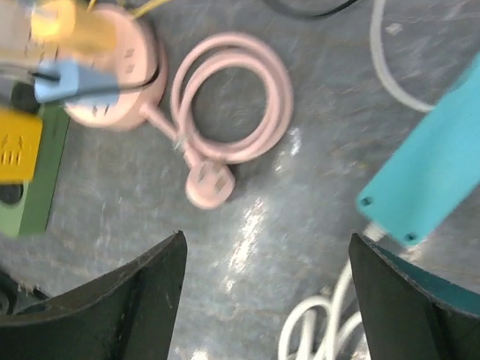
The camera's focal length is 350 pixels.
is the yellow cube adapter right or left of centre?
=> Left
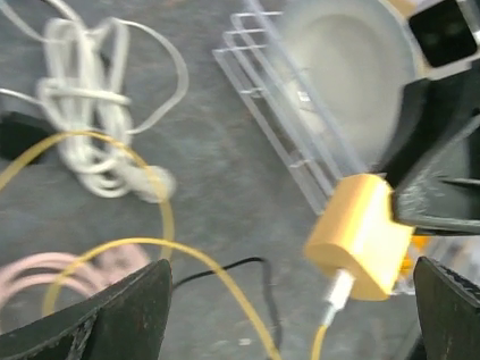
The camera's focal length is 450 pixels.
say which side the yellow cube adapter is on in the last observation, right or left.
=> Right
